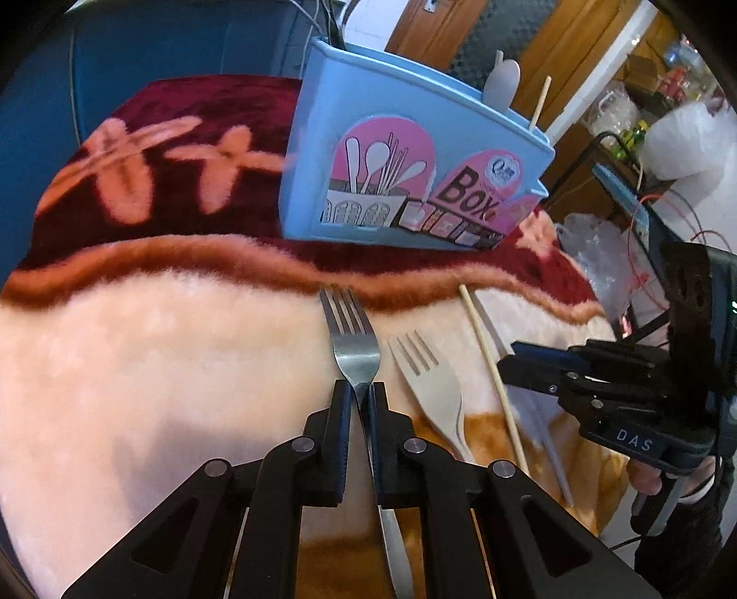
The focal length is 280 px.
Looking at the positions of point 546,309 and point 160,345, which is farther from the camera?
point 546,309

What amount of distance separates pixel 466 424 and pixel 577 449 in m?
0.122

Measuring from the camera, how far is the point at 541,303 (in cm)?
21.6

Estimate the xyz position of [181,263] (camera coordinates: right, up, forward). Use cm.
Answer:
(-9.2, 2.6, 12.2)

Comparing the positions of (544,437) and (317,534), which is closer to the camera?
(317,534)

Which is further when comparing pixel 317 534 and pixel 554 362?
pixel 554 362

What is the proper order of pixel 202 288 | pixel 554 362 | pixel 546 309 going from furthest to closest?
pixel 546 309
pixel 554 362
pixel 202 288

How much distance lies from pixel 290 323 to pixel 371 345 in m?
0.039

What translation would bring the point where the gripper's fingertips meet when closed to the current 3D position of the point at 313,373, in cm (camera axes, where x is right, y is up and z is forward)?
(-2.1, 0.9, -0.8)

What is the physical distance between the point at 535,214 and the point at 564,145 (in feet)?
3.546

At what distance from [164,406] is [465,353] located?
6.16 inches

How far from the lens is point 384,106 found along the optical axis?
95 millimetres

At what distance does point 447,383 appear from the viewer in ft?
0.443

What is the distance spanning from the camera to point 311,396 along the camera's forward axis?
11.8cm

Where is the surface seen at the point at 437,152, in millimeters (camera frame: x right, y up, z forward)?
(37, 80, 120)

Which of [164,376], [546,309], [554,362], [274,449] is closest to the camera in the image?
[274,449]

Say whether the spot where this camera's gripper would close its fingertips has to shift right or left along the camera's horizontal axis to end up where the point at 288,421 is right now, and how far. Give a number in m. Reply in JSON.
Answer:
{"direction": "left", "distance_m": 0.030}

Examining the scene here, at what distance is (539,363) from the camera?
0.142 m

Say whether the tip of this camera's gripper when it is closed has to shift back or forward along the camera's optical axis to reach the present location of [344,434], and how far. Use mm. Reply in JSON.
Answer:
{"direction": "back", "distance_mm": 43}

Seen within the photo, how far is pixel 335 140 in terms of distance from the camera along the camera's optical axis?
0.108m

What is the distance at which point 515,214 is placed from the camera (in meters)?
0.185

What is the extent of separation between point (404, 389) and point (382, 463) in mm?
61

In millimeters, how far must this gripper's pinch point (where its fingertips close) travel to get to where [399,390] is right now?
18

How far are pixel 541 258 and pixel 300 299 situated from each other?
25.0 centimetres

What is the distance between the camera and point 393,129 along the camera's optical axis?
4.18 inches

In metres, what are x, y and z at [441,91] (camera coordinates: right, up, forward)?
(0.033, 0.094, 0.089)

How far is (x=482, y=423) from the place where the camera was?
14.0 centimetres
